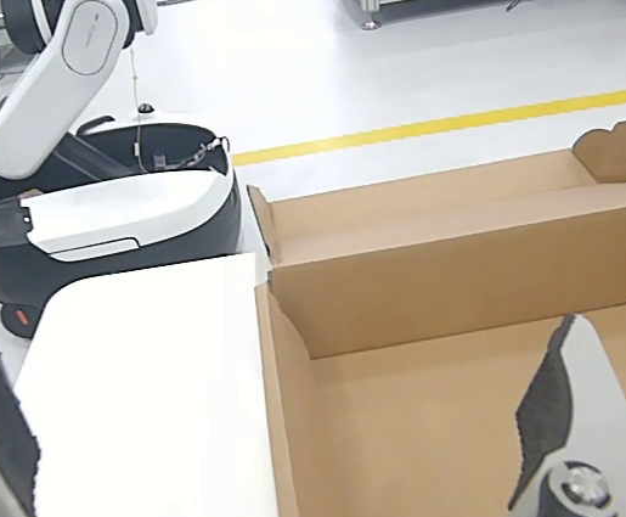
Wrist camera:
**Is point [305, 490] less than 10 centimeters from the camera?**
no

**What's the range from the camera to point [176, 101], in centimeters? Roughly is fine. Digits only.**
257

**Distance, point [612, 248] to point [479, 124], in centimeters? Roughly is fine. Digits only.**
184

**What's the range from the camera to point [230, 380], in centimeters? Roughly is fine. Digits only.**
37

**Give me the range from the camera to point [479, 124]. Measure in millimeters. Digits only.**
2103

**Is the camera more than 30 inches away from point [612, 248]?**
no

